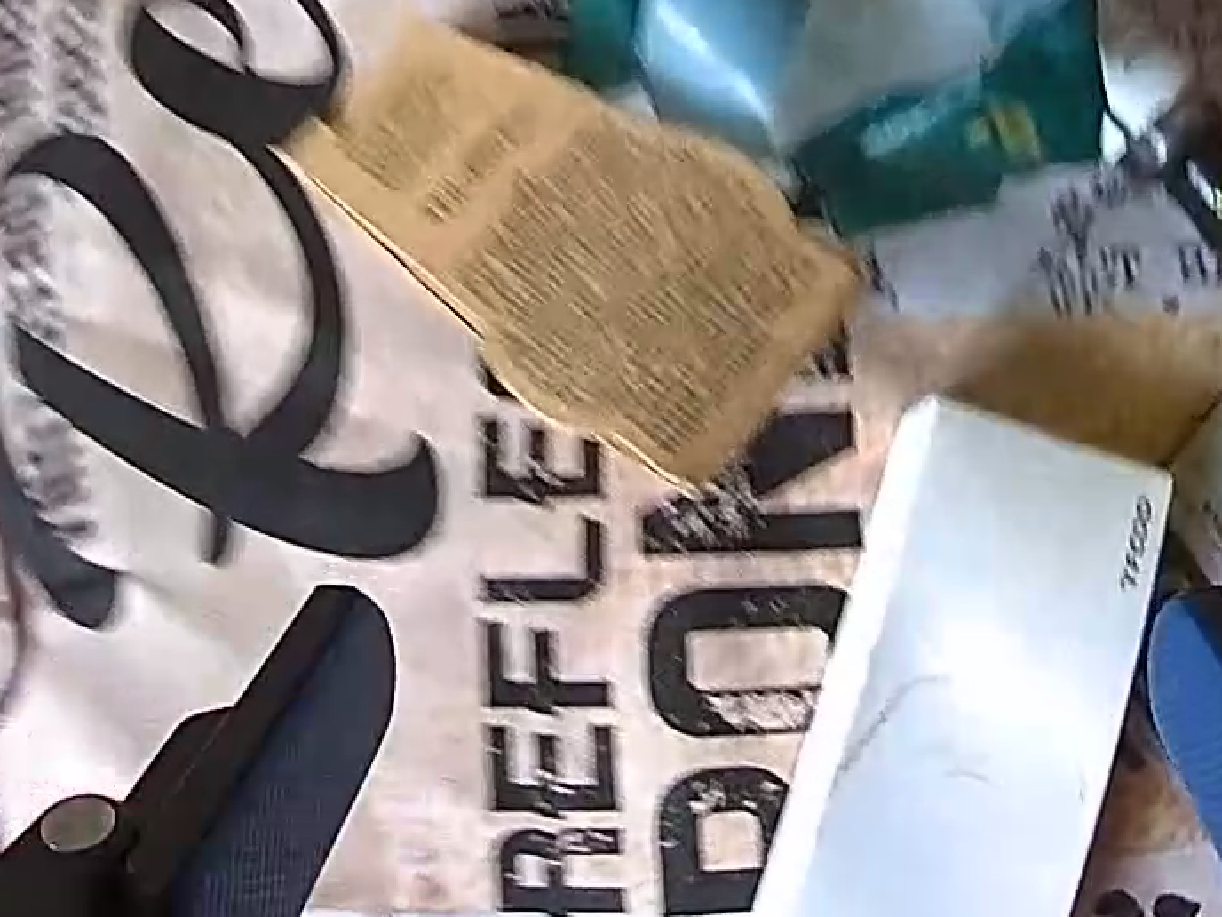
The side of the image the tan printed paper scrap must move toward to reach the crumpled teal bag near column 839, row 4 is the right.
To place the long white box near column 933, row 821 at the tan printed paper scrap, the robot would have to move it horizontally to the left in the image.
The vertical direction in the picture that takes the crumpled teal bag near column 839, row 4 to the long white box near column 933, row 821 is down.
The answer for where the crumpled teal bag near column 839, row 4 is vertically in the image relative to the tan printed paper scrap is up.
